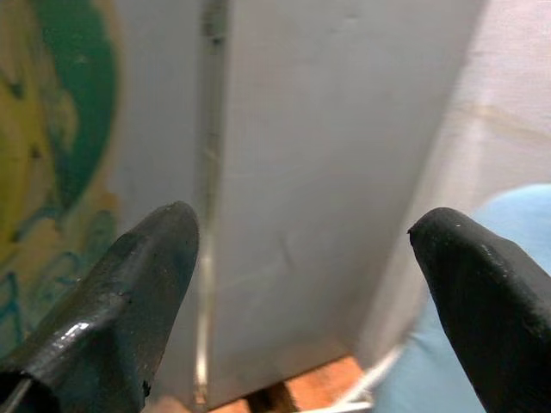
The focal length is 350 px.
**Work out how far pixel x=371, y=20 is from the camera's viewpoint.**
42.1 cm

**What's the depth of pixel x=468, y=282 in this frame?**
7.6 cm

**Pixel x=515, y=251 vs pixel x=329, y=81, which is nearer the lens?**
Pixel x=515, y=251

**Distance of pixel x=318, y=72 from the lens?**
42.1 cm

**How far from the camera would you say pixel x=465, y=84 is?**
55.6 cm

